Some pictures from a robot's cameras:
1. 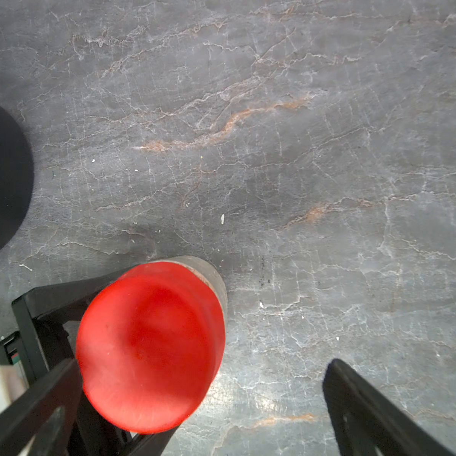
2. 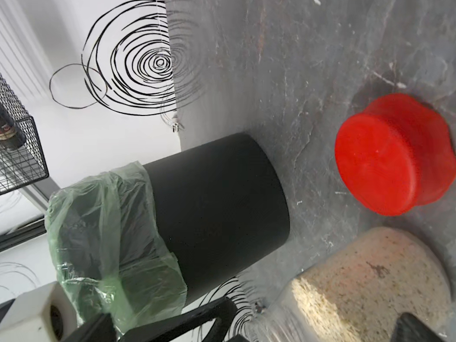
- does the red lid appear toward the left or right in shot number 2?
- Right
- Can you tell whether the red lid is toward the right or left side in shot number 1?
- Left
